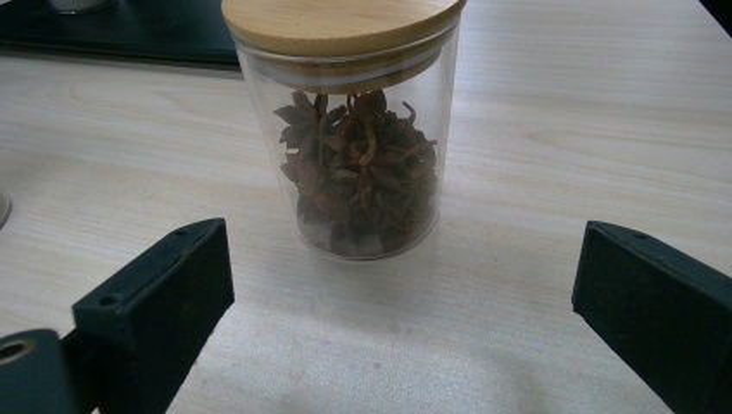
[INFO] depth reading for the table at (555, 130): 19.0 cm
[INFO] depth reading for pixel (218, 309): 7.9 cm
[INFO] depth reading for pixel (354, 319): 12.9 cm
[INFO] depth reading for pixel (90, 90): 25.5 cm
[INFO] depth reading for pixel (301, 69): 8.9 cm
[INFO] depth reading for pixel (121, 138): 21.2 cm
